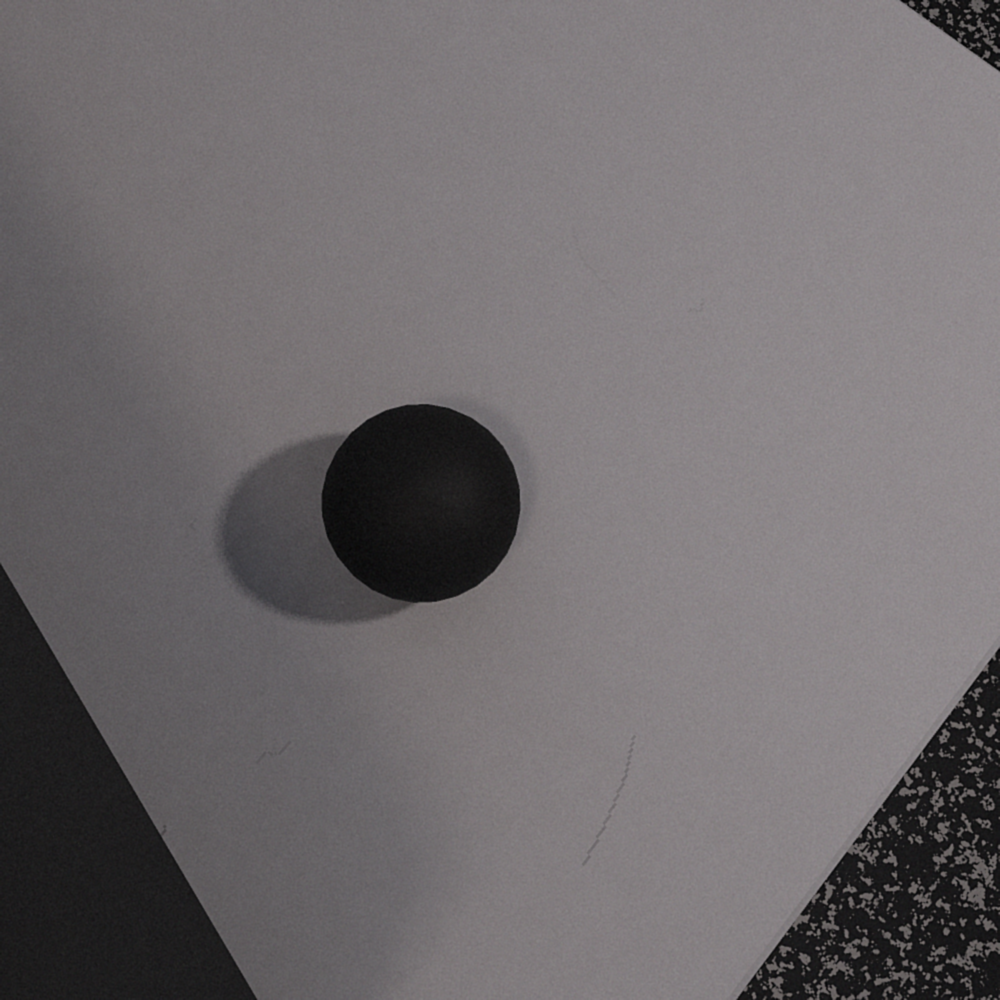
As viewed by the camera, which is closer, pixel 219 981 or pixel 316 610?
pixel 219 981

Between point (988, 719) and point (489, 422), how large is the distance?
76.0 cm

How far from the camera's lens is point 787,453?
0.27 metres

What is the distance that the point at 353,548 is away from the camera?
9.27 inches

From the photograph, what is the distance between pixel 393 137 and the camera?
286mm

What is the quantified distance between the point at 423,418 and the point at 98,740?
0.10m

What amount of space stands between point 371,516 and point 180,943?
8.6cm

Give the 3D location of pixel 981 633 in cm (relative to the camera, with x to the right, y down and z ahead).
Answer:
(10.3, 2.8, 26.4)

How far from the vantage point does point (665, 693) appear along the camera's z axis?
0.26 meters

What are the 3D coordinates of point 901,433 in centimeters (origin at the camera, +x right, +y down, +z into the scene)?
(8.8, -1.5, 27.2)

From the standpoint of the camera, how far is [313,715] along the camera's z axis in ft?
0.85

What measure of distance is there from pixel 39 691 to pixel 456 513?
88 mm

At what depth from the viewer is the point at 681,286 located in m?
0.28

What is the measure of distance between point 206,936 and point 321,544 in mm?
82

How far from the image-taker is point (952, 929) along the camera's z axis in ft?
2.91

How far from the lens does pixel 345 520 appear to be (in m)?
0.23

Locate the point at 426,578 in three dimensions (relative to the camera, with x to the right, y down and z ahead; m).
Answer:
(-0.014, 0.015, 0.235)

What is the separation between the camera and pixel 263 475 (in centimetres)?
27.0

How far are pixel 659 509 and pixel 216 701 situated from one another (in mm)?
103

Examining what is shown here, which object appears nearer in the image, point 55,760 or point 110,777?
point 55,760
